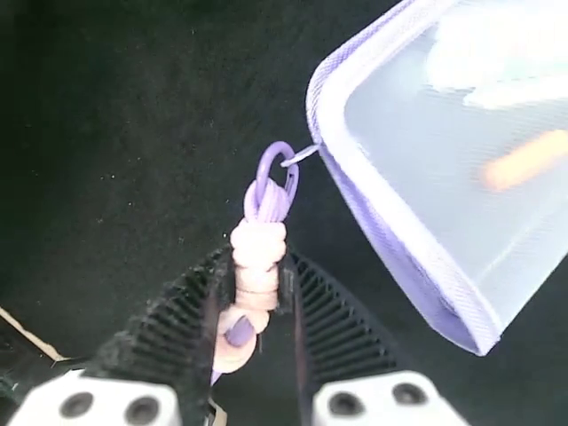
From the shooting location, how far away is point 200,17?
0.201m

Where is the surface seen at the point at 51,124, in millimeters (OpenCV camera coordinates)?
(-121, -43, 215)

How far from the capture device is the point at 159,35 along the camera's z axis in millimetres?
203

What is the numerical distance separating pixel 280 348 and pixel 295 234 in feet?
0.252

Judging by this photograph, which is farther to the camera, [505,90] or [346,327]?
[505,90]

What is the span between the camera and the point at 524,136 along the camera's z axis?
21.8 cm

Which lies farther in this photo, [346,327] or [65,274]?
[65,274]

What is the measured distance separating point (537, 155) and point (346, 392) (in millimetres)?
203

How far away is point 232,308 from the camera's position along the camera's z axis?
0.126m

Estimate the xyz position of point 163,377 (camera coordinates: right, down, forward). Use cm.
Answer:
(-2.3, 3.4, 8.0)

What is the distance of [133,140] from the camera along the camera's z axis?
0.218 m

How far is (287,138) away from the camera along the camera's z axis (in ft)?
0.716

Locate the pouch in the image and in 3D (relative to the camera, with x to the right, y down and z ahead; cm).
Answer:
(427, 186), at (8.0, -1.0, 21.8)

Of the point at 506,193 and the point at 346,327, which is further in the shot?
the point at 506,193

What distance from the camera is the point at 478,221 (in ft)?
0.733

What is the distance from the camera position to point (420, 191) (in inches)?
8.60

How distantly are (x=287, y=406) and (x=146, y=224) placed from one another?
0.492 feet

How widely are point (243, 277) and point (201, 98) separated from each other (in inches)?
4.71
